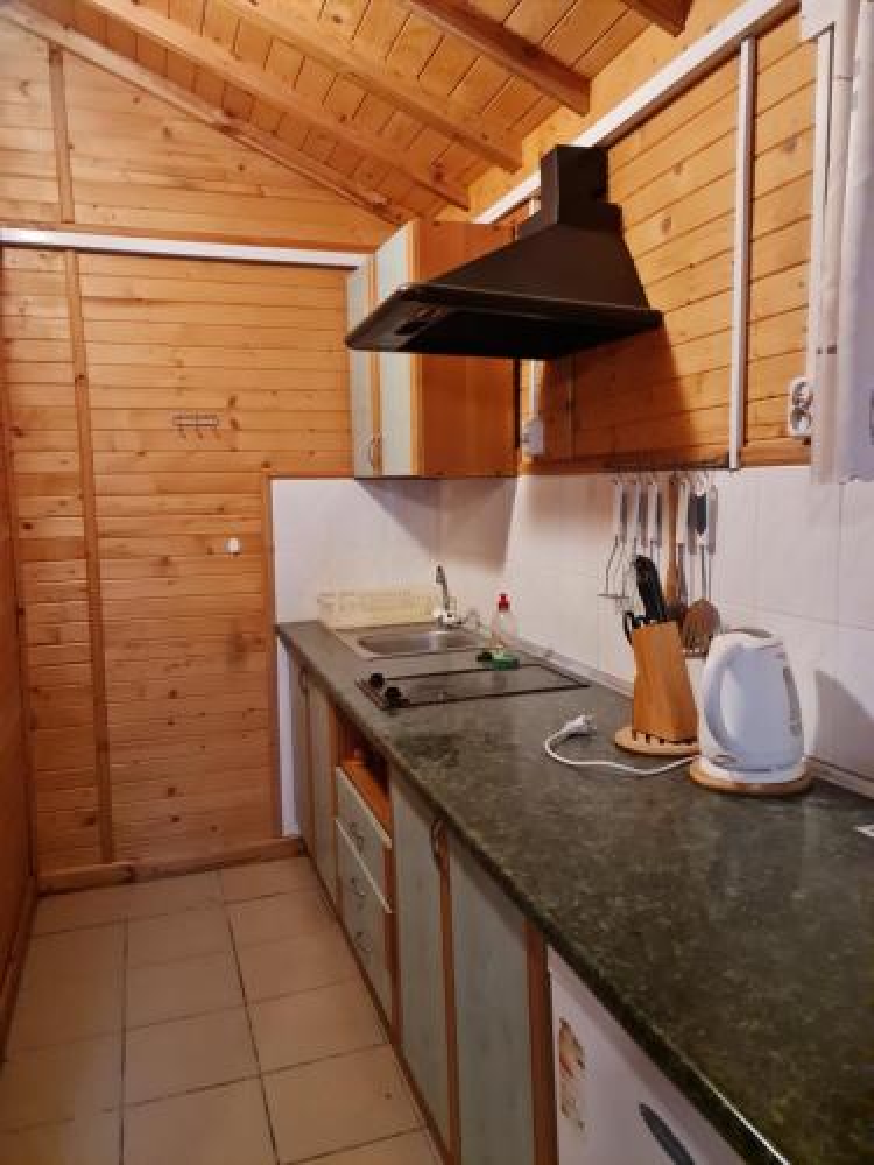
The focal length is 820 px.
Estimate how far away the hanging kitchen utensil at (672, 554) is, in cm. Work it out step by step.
Opposite edges: (672, 473), (672, 616)
Actual span ≈ 30.5 cm
Apparent span = 616 - 473 = 143 px
Distance from the camera = focal length * actual span / apparent span = 820 * 30.5 / 143 = 174.9 cm
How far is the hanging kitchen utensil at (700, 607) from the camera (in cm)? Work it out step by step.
Opposite edges: (701, 491), (700, 656)
Actual span ≈ 33.5 cm
Apparent span = sqrt((701 - 700)^2 + (656 - 491)^2) = 165 px
Distance from the camera = focal length * actual span / apparent span = 820 * 33.5 / 165 = 166.5 cm
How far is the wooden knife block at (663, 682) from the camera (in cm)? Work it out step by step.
Opposite edges: (667, 621), (669, 743)
Actual span ≈ 23.0 cm
Apparent span = sqrt((669 - 667)^2 + (743 - 621)^2) = 122 px
Distance from the camera = focal length * actual span / apparent span = 820 * 23.0 / 122 = 154.6 cm
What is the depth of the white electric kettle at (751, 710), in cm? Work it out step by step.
Opposite edges: (752, 629), (752, 791)
Actual span ≈ 26.3 cm
Apparent span = 791 - 629 = 162 px
Distance from the camera = focal length * actual span / apparent span = 820 * 26.3 / 162 = 133.1 cm
